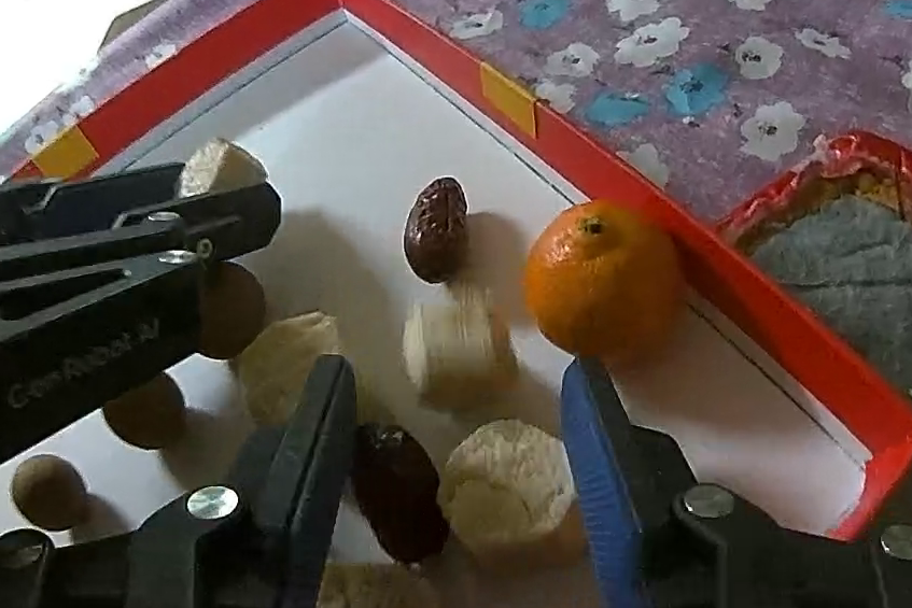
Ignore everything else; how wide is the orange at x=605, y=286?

about 0.033 meters

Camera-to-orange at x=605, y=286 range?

about 0.124 meters

